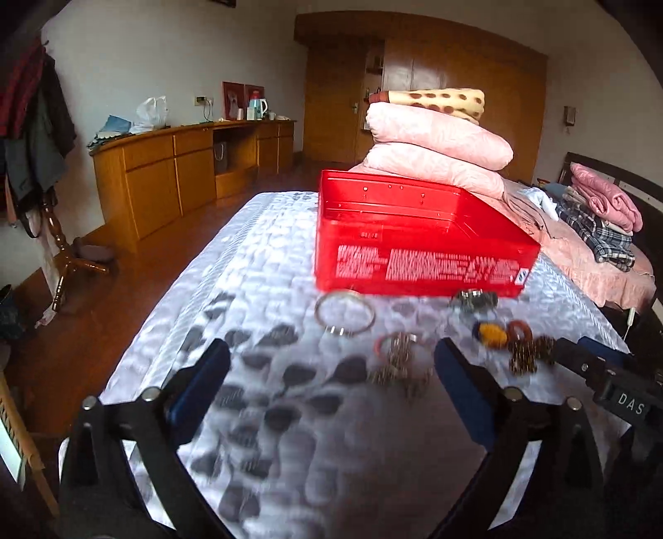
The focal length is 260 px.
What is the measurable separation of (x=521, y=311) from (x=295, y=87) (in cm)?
416.9

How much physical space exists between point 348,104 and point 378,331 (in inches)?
161.80

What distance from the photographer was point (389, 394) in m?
0.146

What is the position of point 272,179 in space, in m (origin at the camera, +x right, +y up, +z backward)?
(-0.617, 0.956, -2.465)

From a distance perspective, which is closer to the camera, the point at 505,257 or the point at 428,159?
the point at 505,257

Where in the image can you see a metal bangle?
(344, 317)

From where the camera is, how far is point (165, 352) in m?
0.151

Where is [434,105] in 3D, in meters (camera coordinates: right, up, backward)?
(0.434, 0.709, -0.854)

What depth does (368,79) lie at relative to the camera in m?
2.883

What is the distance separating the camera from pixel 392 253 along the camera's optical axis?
0.207 m

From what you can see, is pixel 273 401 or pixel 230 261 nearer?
pixel 273 401

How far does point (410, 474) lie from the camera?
0.327ft

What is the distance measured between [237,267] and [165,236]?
4.870 ft

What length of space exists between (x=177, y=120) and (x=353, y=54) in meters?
2.949

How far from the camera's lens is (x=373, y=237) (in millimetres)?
199

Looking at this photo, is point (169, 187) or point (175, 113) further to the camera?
point (175, 113)

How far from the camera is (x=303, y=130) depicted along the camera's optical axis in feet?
12.373

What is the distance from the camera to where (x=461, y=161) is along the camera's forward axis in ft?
2.983
